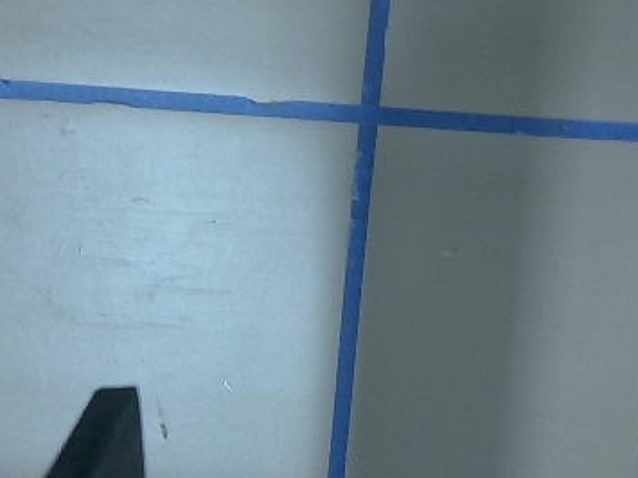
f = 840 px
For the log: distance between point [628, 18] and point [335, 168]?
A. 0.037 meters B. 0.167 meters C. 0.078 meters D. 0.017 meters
B

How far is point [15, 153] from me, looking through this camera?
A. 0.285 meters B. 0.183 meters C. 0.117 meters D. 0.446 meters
D

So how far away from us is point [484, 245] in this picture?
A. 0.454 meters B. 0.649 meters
A

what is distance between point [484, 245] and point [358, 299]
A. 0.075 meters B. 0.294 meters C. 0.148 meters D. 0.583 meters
A

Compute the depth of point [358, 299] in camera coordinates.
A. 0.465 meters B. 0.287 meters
A

